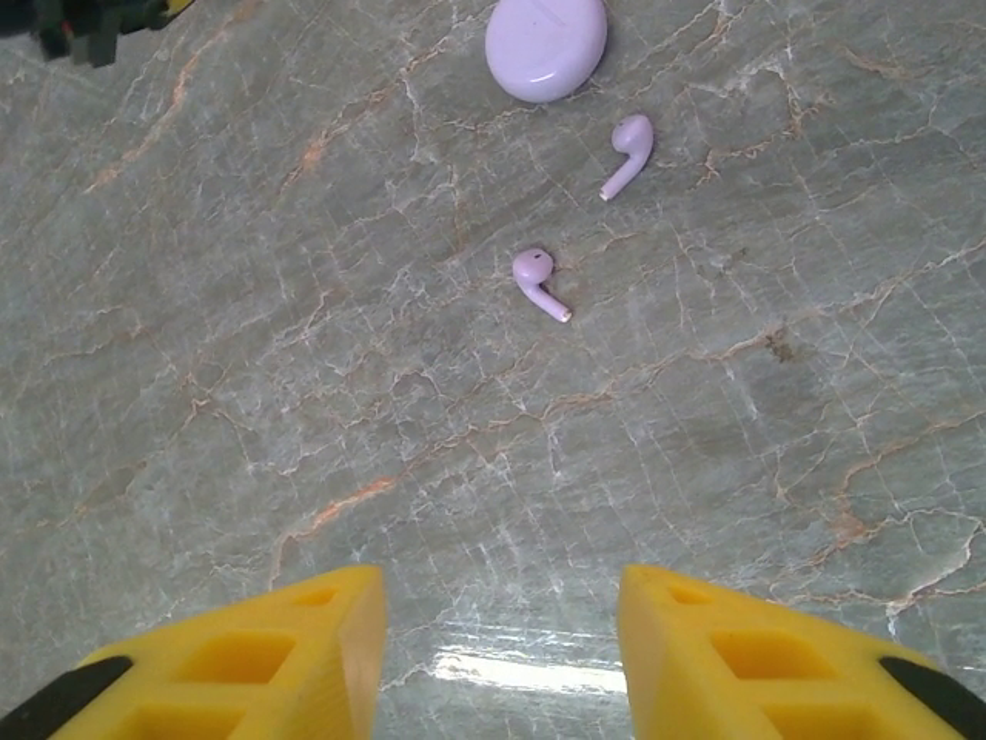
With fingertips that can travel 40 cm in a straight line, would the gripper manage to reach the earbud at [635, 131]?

yes

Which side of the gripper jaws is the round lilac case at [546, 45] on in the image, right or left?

right

